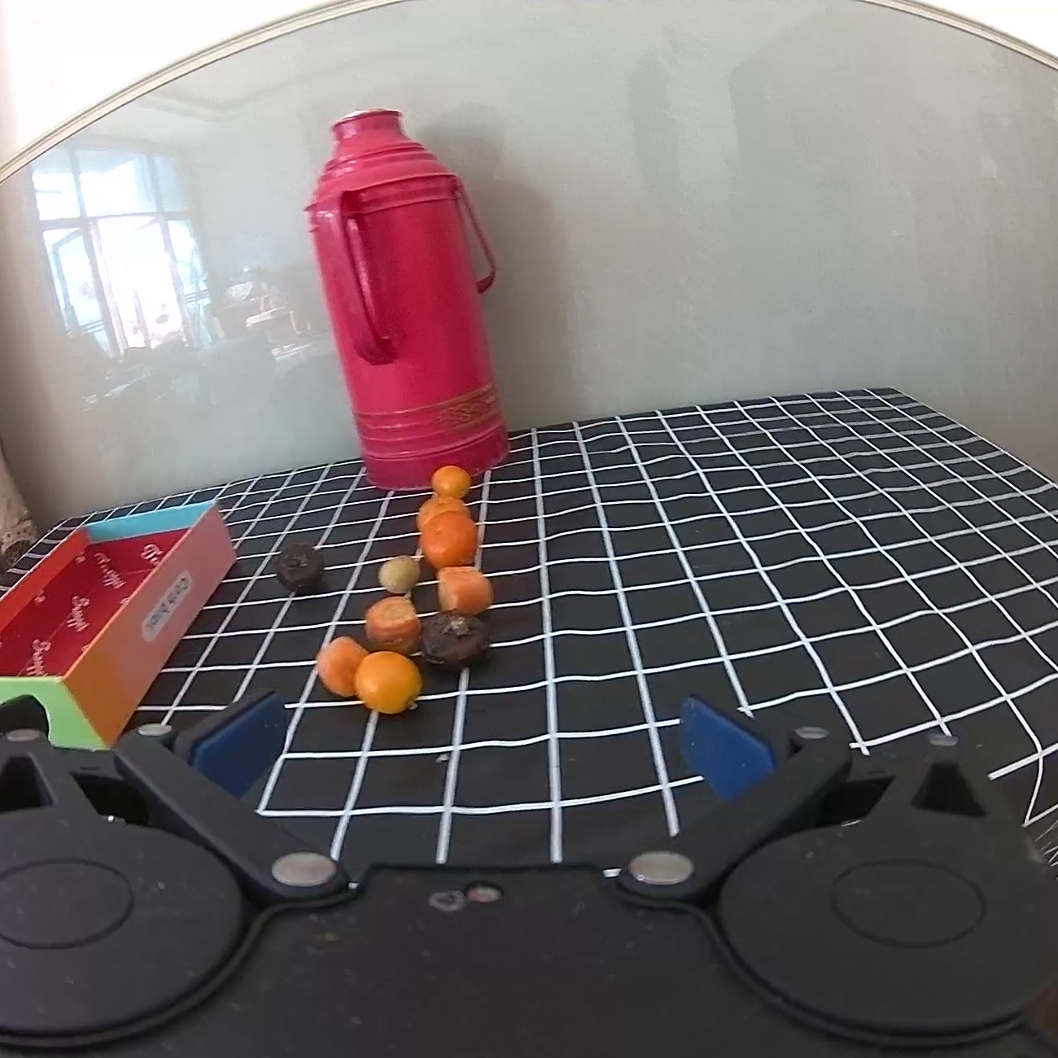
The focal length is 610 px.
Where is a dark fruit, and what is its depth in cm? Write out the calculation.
Position in the image: (456, 640)
Edge pixels: (421, 639), (489, 639)
Size in pixels = 489 - 421 = 68 px
Physical size ≈ 3.6 cm
Depth = focal length × physical size / size in pixels = 610 × 3.6 / 68 = 32.3 cm
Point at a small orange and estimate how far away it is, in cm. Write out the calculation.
Position in the image: (388, 681)
Edge pixels: (360, 664), (414, 700)
Size in pixels = √((414 - 360)² + (700 - 664)²) = 65 px
Physical size ≈ 3.2 cm
Depth = focal length × physical size / size in pixels = 610 × 3.2 / 65 = 30.0 cm
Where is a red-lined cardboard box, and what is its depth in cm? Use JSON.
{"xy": [126, 570], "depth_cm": 50.4}
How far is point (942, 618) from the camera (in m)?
0.265
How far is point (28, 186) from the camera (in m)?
0.526
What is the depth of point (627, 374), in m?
0.638
